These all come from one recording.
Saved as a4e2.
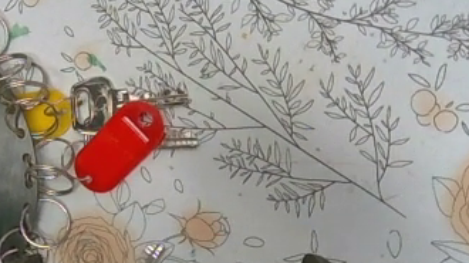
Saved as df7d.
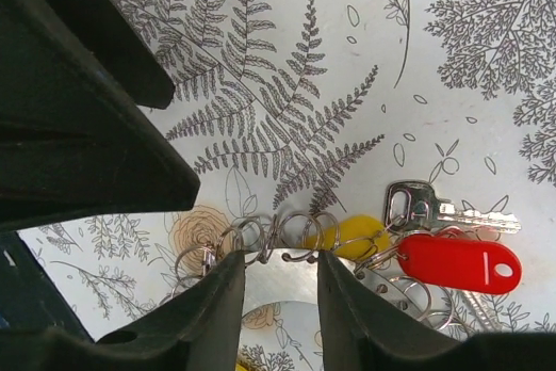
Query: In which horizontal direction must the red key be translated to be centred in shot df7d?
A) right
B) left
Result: B)
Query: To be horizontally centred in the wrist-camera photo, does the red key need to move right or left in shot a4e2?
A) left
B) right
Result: B)
